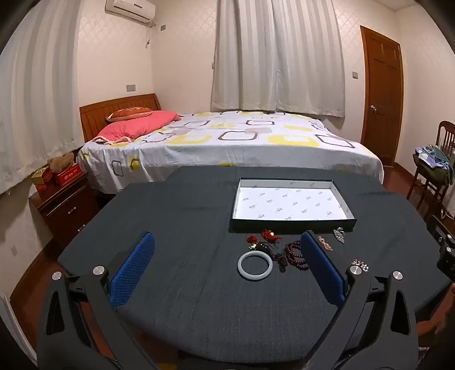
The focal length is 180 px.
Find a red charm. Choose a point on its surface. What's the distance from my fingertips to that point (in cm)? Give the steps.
Where the fingertips would meet: pixel (227, 229), depth ≈ 13.1 cm
Red charm: pixel (267, 234), depth ≈ 38.0 cm
Ahead = object depth - fingertip depth = 38.0 - 13.1 = 24.9 cm
Right of the fingertips ≈ 9.1 cm
Down from the fingertips ≈ 7.9 cm
Straight-line distance = √(ahead² + right² + down²) = √(24.9² + 9.1² + 7.9²) = 27.7 cm
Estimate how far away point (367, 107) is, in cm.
160.3
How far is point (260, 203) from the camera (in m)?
0.499
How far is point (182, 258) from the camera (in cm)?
34.1
